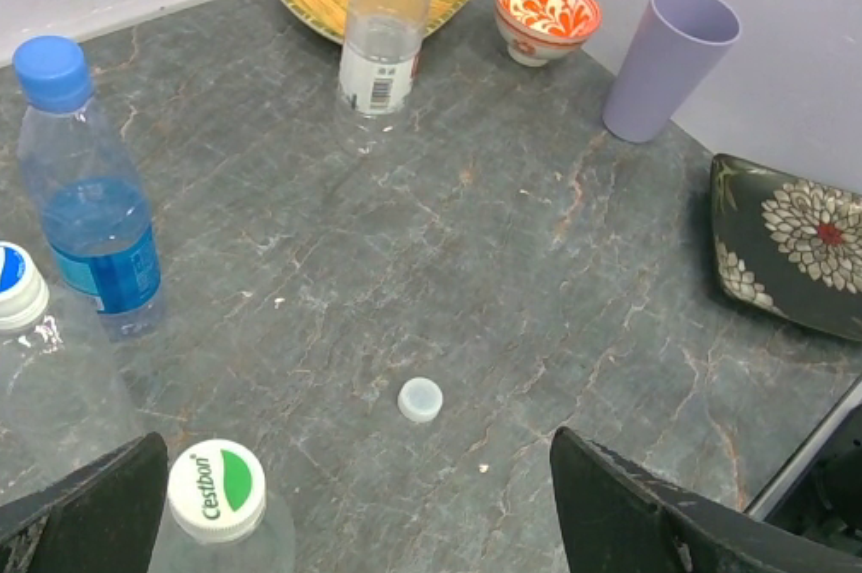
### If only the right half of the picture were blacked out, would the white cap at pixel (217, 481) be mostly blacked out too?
No.

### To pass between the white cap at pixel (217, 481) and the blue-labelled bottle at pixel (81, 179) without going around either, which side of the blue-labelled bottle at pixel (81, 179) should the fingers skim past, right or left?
Right.

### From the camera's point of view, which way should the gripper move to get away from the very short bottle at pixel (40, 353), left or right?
Right.

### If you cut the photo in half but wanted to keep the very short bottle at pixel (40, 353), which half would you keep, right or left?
Left.

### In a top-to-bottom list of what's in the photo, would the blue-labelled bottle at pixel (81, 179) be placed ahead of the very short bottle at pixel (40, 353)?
Yes.

